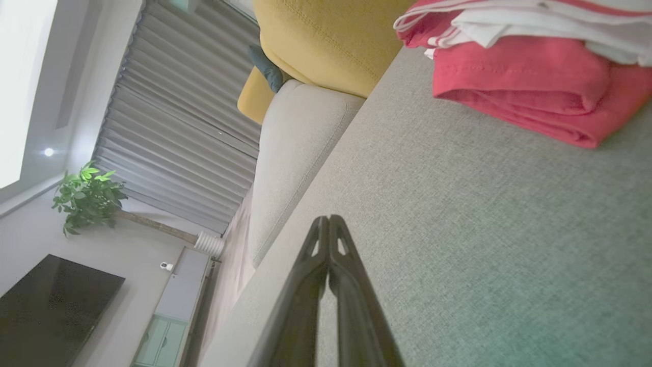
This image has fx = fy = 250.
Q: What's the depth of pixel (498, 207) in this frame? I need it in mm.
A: About 138 millimeters.
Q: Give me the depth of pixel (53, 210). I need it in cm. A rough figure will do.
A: About 277 centimeters.
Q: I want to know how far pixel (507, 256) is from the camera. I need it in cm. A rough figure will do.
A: About 13 centimeters.
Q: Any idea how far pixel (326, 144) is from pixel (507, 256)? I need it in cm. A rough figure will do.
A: About 51 centimeters.
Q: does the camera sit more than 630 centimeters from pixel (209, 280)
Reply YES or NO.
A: NO.
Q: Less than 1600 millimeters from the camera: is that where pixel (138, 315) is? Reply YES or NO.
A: NO.
